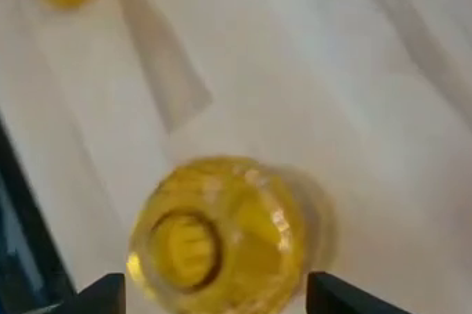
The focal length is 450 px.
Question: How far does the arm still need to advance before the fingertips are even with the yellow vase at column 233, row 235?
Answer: That'd be 0.022 metres.

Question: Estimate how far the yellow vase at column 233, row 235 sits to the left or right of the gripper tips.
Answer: 0.005 metres right or so.

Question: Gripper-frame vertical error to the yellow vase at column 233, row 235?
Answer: Shift 0.005 metres up to line up.

